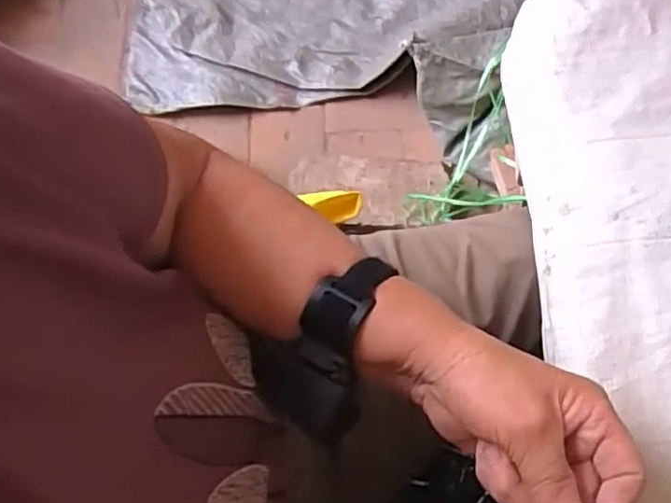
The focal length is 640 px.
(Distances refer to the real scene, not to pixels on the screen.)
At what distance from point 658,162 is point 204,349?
0.326 meters

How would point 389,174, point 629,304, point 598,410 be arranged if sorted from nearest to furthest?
point 598,410, point 629,304, point 389,174

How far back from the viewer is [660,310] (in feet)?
1.332

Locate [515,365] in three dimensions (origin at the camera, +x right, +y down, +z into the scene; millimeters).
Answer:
(99, 61, 348)

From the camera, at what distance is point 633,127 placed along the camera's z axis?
1.445ft

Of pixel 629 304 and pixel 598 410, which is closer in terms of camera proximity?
pixel 598 410

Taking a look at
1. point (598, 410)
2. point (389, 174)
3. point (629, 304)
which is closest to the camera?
point (598, 410)

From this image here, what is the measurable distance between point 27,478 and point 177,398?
3.49 inches

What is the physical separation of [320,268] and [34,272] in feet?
0.504

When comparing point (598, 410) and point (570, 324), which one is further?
point (570, 324)

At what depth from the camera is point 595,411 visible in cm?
33.6

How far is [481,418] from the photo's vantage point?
13.51 inches

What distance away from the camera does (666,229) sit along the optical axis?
416mm

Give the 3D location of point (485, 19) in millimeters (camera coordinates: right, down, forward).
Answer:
(232, -360, 937)

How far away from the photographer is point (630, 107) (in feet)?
1.456

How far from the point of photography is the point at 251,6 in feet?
3.489

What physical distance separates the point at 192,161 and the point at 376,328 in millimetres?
152

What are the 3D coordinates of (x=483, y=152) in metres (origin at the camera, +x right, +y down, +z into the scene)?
(0.222, -0.147, 0.921)

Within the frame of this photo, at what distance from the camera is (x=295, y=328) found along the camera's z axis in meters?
0.402

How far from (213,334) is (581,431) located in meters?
0.209

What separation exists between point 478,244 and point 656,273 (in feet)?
0.592

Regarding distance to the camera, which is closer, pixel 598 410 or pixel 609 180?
pixel 598 410

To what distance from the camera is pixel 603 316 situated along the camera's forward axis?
1.357ft
